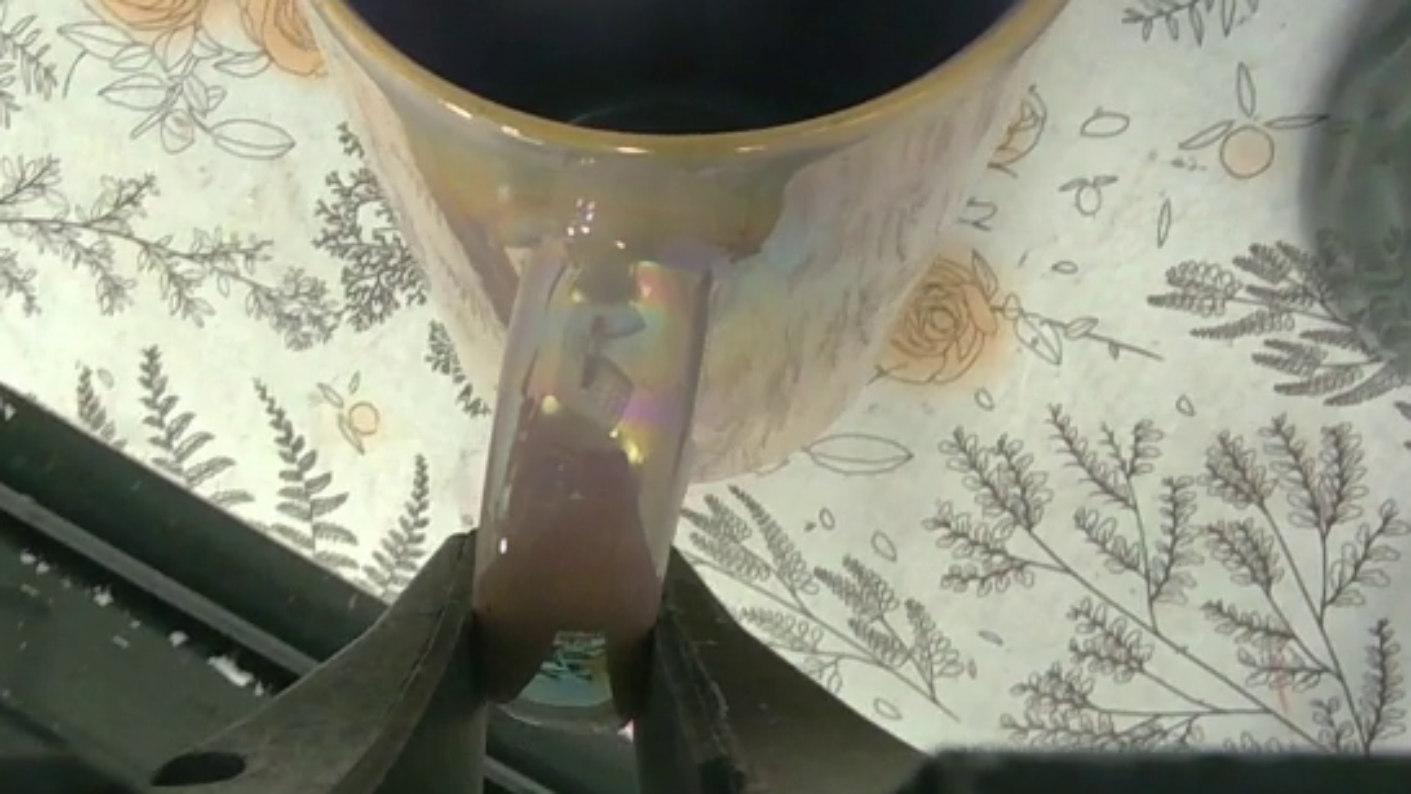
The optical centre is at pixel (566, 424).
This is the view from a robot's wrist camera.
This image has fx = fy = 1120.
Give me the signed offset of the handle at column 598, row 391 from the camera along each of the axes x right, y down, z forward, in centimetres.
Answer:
(0.3, -0.3, 10.3)
